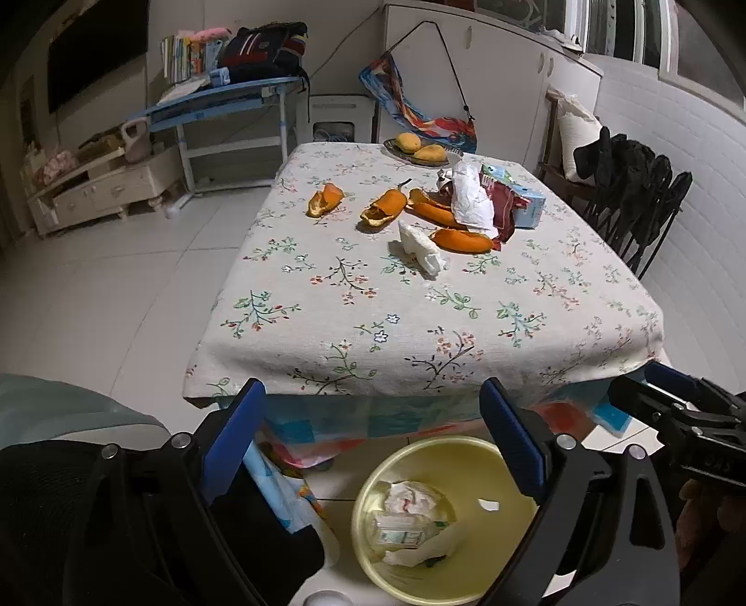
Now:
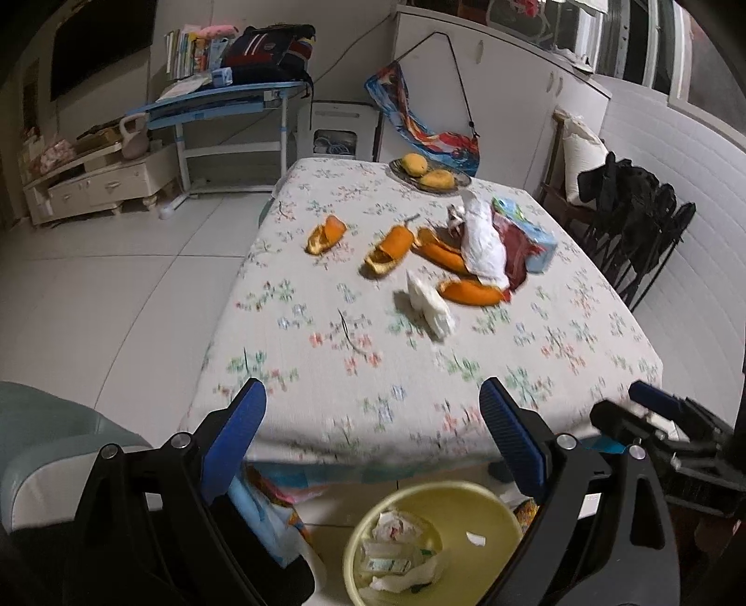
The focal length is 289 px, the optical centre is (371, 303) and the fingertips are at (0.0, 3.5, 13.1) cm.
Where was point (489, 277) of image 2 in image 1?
[478, 227]
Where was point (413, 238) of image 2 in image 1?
[406, 199]
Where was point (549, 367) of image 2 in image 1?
[541, 303]
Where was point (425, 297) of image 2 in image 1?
[415, 238]
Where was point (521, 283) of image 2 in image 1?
[511, 234]
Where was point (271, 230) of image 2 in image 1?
[275, 200]
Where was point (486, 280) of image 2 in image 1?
[475, 229]
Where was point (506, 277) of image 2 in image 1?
[495, 228]
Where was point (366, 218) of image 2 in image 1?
[363, 187]
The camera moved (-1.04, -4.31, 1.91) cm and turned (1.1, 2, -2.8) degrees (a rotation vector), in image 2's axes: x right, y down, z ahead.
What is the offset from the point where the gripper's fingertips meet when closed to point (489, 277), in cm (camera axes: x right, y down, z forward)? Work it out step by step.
Match in image 1: (478, 227)
Lens distortion: too large to triangulate
Depth by eye ~ 27.4 cm
Right of the camera ~ 11.9 cm
Down from the camera ~ -2.6 cm
Offset = (right, down, depth) - fingertips = (11.9, -2.6, 27.4) - (0.0, 3.5, 13.1) = (11.9, -6.1, 14.3) cm
Is that point where the fingertips would close? no
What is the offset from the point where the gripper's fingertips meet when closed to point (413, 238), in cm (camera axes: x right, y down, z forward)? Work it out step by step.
Match in image 1: (406, 199)
Lens distortion: too large to triangulate
Depth by eye ~ 31.0 cm
Right of the camera ~ 4.7 cm
Down from the camera ~ -7.1 cm
Offset = (right, down, depth) - fingertips = (4.7, -7.1, 31.0) - (0.0, 3.5, 13.1) = (4.7, -10.6, 17.9) cm
Is that point where the fingertips would close? no
